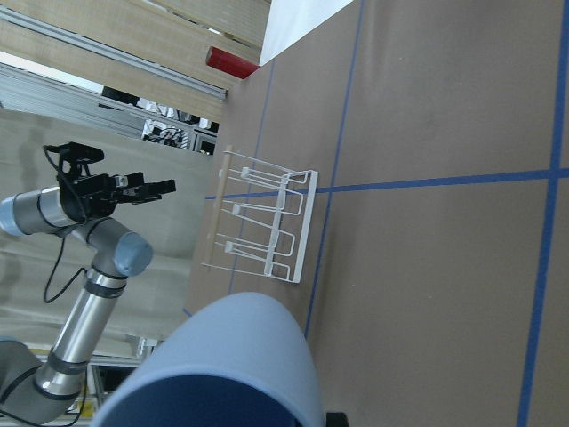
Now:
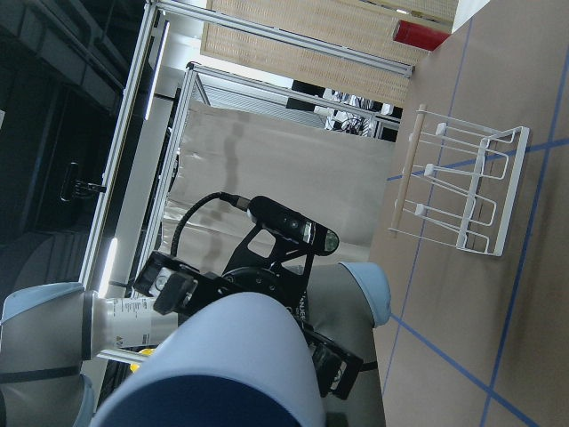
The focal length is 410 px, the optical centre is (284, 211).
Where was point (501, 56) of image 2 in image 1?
[297, 101]
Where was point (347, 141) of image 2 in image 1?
[165, 154]
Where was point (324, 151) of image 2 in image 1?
[141, 163]
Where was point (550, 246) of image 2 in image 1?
[333, 278]
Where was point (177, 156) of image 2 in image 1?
out of view
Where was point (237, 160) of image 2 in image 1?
[37, 172]
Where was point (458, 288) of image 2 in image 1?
hidden
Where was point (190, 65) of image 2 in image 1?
out of view
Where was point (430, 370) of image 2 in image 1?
hidden
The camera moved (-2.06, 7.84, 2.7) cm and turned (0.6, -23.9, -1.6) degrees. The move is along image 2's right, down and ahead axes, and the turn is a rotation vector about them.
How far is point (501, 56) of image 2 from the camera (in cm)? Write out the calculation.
Same point in image 1: (297, 101)
Lens distortion: small
With the camera's turn undone = (297, 101) rotated by (-0.6, 23.9, 1.6) degrees = (485, 97)
Shift in y = 97 - 56 = 41 px
Pixels from centre = 97 - 211 = -114 px
Depth = (focal length * move down - pixels from centre * move ahead) / shift = (410 * 7.84 - (-114) * 2.7) / 41 = (3214.4 - (-307.8)) / 41 = 3522.2 / 41 = 85.9 cm
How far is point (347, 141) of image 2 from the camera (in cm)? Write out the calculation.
Same point in image 1: (165, 154)
Lens distortion: small
With the camera's turn undone = (165, 154) rotated by (-0.6, 23.9, 1.6) degrees = (341, 159)
Shift in y = 159 - 141 = 18 px
Pixels from centre = 159 - 211 = -52 px
Depth = (focal length * move down - pixels from centre * move ahead) / shift = (410 * 7.84 - (-52) * 2.7) / 18 = (3214.4 - (-140.4)) / 18 = 3354.8 / 18 = 186.4 cm
